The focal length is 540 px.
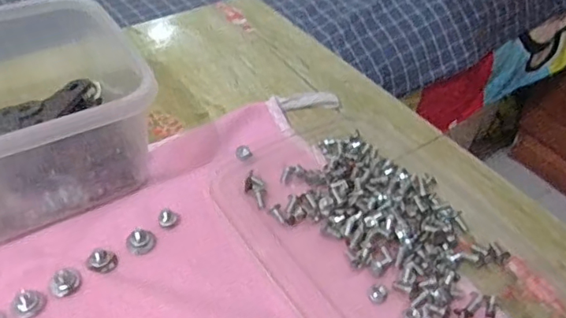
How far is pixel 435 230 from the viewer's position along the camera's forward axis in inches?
14.03

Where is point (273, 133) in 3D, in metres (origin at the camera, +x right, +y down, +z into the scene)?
(-0.008, -0.021, 0.432)

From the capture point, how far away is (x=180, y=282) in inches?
12.89

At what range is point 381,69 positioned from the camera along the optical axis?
0.786 metres

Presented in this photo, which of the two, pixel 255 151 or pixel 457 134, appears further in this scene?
pixel 457 134

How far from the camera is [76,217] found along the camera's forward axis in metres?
0.362

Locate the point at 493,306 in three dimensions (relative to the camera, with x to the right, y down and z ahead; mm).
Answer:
(126, 88, 322)

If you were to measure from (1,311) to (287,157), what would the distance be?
0.698ft

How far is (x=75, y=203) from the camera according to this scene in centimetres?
36.7

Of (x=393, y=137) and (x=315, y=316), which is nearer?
(x=315, y=316)

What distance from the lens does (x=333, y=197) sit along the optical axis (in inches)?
14.76

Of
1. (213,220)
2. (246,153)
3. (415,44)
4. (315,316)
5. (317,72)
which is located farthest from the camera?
(415,44)

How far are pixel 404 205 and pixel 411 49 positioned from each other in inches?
19.55

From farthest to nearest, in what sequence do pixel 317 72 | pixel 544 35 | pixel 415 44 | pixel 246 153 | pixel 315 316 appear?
pixel 544 35 > pixel 415 44 > pixel 317 72 > pixel 246 153 > pixel 315 316

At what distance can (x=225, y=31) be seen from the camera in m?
0.558

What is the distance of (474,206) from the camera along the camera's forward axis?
0.382 meters

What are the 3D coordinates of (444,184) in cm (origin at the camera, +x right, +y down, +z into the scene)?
(11.9, 1.9, 39.7)

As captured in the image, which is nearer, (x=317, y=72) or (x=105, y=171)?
(x=105, y=171)

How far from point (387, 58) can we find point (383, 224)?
48.6 centimetres

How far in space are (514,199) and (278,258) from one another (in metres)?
0.182

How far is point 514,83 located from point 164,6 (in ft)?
2.411

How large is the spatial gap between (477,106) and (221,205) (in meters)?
0.859

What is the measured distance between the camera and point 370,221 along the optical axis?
0.358 metres
